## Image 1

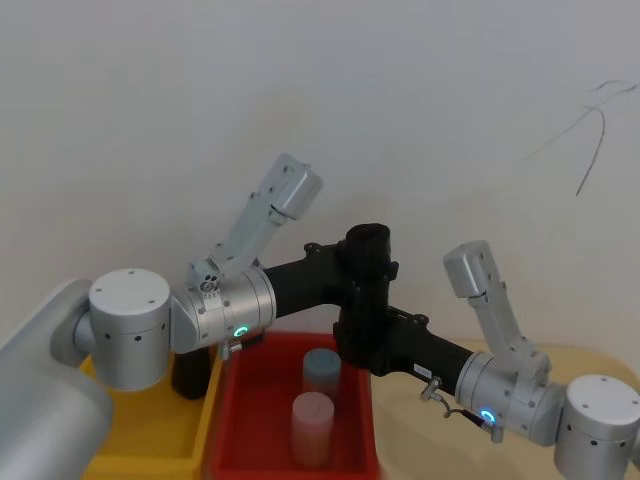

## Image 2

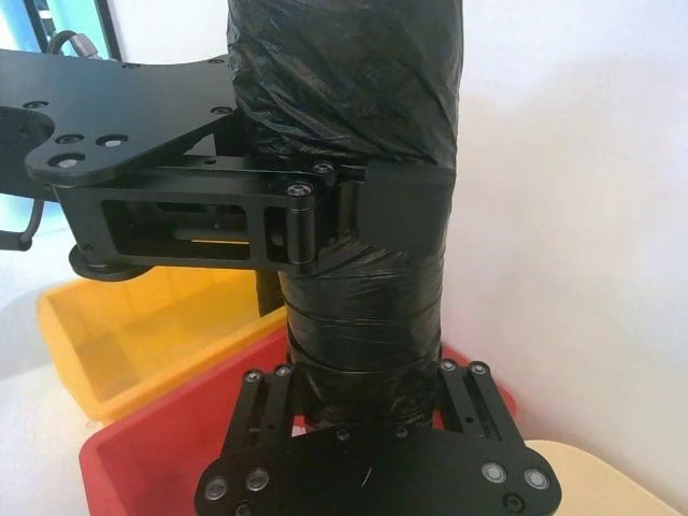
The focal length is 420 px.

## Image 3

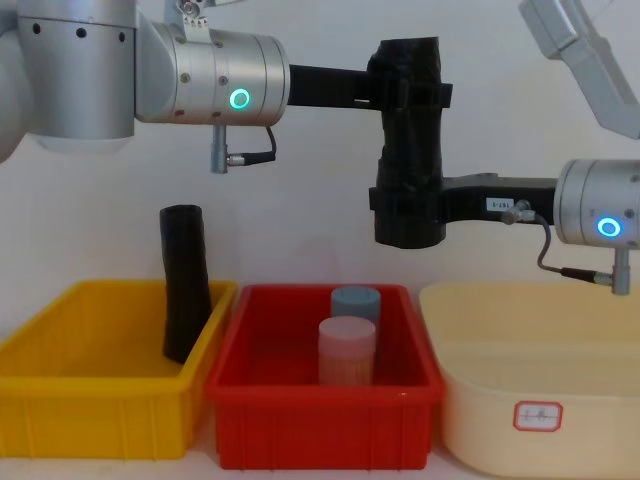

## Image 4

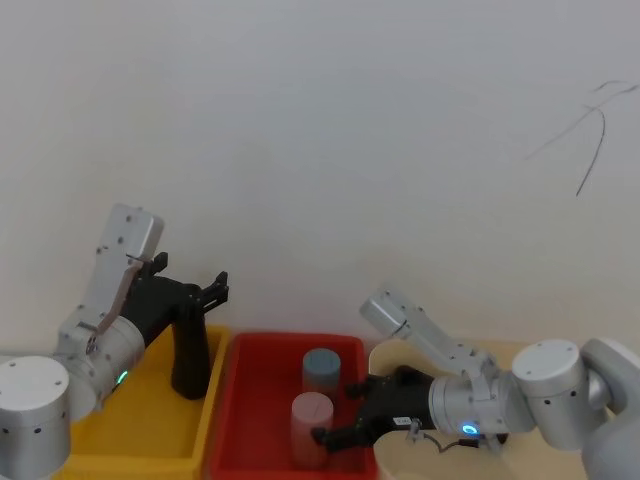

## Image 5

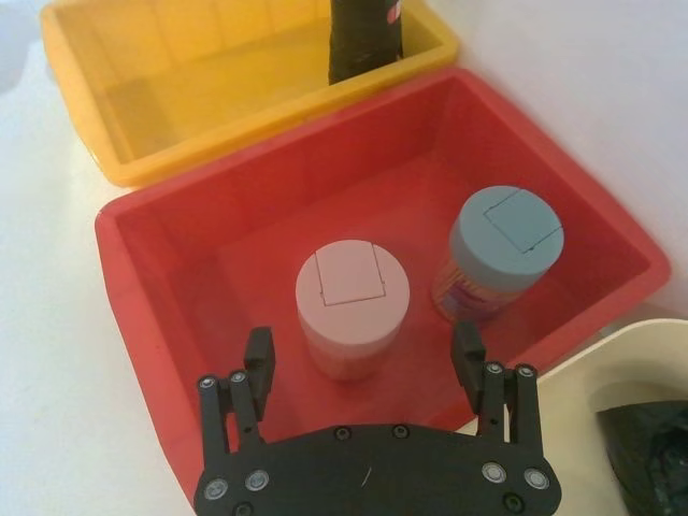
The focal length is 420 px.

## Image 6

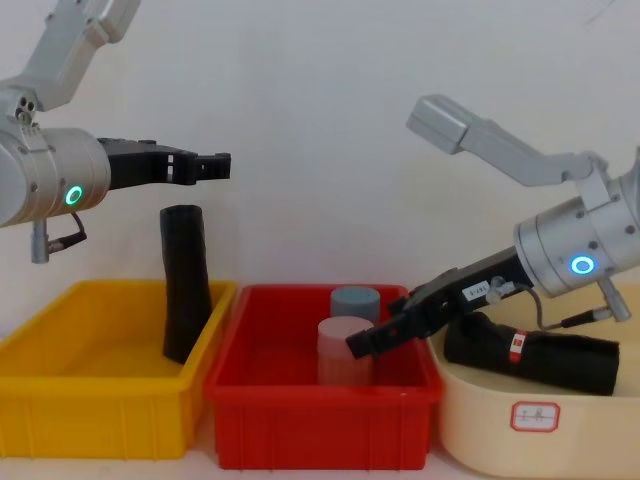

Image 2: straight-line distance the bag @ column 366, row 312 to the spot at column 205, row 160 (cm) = 5.8
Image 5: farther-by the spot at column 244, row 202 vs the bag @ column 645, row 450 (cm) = 6.2
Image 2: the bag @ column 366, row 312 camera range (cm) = 11.7
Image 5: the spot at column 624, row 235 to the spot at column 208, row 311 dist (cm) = 23.5
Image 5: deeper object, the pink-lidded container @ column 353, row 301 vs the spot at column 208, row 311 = spot at column 208, row 311
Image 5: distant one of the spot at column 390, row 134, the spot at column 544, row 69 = spot at column 390, row 134
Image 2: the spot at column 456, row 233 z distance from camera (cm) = 30.0
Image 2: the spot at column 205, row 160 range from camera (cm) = 8.8
